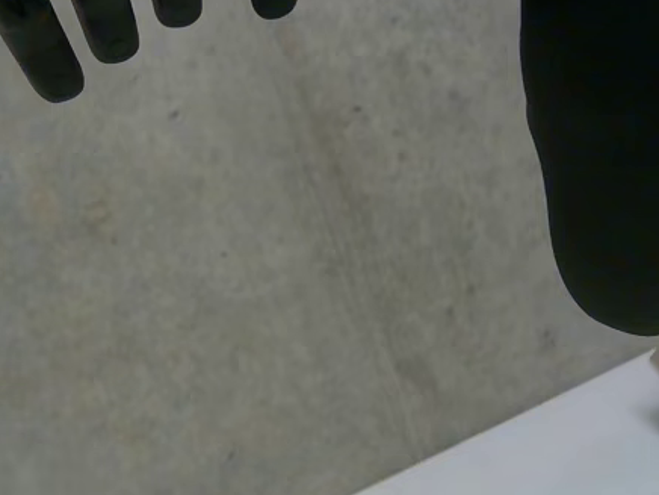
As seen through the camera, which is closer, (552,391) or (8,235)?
(8,235)

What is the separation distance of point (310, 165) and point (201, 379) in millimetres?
277

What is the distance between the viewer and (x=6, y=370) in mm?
615

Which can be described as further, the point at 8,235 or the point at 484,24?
the point at 484,24

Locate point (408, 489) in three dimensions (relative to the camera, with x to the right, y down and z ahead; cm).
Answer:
(8.8, 27.2, 68.0)

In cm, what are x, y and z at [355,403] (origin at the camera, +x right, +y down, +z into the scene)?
(3.0, 18.5, 71.4)

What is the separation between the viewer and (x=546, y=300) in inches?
30.75

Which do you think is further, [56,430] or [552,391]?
[552,391]

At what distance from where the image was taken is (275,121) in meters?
0.695

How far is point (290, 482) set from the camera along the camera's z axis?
0.693 m

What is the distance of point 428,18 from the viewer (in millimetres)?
747

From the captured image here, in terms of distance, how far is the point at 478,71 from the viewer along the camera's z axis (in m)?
0.763

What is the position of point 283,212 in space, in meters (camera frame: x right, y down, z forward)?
(-0.055, -0.041, 0.696)

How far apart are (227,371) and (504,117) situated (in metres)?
0.468

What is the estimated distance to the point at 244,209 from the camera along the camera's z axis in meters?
0.684

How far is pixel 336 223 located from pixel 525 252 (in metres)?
0.251

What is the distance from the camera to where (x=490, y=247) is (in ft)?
2.501

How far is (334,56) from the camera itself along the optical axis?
715mm

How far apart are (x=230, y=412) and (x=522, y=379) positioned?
368mm

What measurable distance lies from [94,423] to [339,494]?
0.963 ft

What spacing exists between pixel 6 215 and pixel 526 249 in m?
0.621
